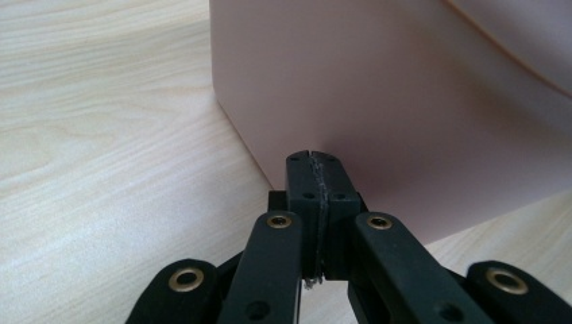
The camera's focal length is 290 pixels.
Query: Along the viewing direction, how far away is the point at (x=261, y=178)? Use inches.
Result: about 6.6 in
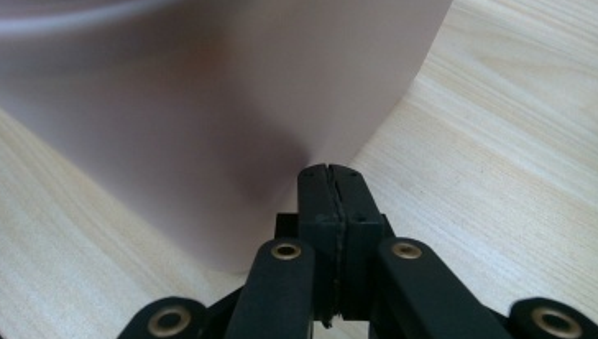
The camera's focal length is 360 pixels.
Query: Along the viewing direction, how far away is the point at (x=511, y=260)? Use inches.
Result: about 5.9 in
